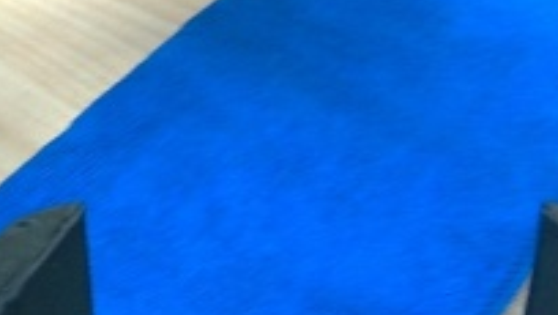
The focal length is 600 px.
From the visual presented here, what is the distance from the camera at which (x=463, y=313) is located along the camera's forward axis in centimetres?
15.5

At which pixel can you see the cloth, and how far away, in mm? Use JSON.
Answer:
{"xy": [365, 173], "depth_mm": 185}

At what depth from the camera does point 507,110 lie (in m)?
0.19

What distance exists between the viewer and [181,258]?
17.7 centimetres

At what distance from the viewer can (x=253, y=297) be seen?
16.6 centimetres

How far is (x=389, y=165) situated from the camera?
0.18 meters

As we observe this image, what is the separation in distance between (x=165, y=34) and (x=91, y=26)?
37 mm

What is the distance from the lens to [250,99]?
21.3 centimetres

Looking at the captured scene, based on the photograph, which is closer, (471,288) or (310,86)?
(471,288)

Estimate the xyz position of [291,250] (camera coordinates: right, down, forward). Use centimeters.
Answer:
(0.3, 2.7, 17.4)

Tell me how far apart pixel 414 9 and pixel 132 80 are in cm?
10.9

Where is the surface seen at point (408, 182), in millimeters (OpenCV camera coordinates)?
(39, 8, 180)

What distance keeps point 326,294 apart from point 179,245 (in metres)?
0.05

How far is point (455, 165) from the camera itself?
0.18m

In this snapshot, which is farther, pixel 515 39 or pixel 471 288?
pixel 515 39

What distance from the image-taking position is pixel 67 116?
0.23 metres

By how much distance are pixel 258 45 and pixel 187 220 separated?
80 mm
